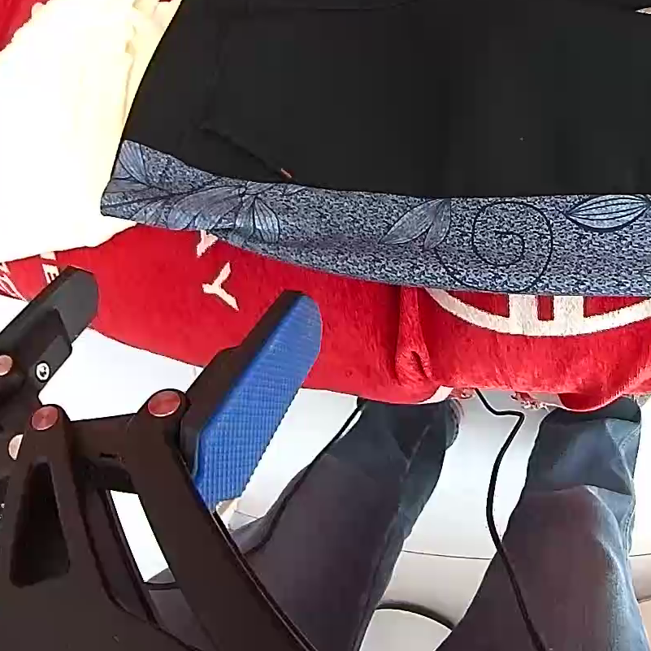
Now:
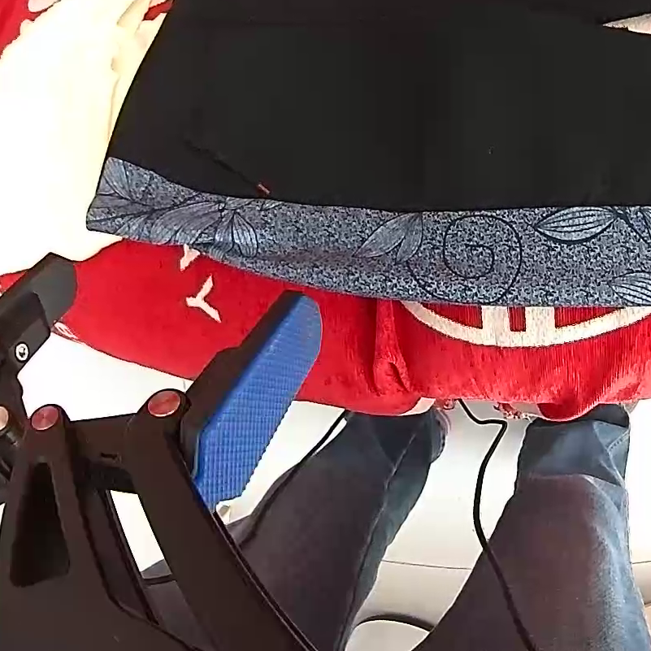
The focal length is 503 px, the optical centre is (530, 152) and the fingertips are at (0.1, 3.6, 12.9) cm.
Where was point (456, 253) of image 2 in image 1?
[486, 240]
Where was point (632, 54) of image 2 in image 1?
out of view
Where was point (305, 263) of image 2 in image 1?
[329, 250]
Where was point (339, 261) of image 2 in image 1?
[364, 248]
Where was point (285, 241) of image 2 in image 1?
[308, 227]
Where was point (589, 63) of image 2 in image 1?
[614, 52]
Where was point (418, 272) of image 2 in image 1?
[446, 259]
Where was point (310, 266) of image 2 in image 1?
[334, 252]
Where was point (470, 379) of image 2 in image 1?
[494, 368]
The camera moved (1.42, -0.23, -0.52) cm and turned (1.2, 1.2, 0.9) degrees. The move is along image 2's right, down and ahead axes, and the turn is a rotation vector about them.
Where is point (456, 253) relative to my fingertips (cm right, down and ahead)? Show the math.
In image 1: (486, 240)
Lens distortion: small
With the camera's turn undone = (486, 240) rotated by (-1.2, -1.2, -0.9) degrees = (477, 252)
Disparity in x = 477 - 456 = 21 px
Pixels from centre = 477 - 530 = -53 px
Depth = (focal length * move right - pixels from centre * move ahead) / disparity = (503 * 1.42 - (-53) * (-0.52)) / 21 = (714.26 - 27.56) / 21 = 686.7 / 21 = 32.7 cm
Right of the camera ~ -4.9 cm
Down from the camera ~ 6.7 cm
Offset = (right, down, depth) - fingertips = (-4.9, 6.7, 32.7) - (0.1, 3.6, 12.9) = (-5.0, 3.1, 19.8) cm
Between the fingers? no
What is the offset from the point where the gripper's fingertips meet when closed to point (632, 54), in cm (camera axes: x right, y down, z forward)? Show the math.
In image 1: out of view, so can't triangulate
Depth by eye ~ 35.5 cm
Right of the camera ~ 7.4 cm
Down from the camera ~ -7.2 cm
Offset = (right, down, depth) - fingertips = (7.4, -7.2, 35.5) - (0.1, 3.6, 12.9) = (7.3, -10.8, 22.6) cm
Between the fingers? no
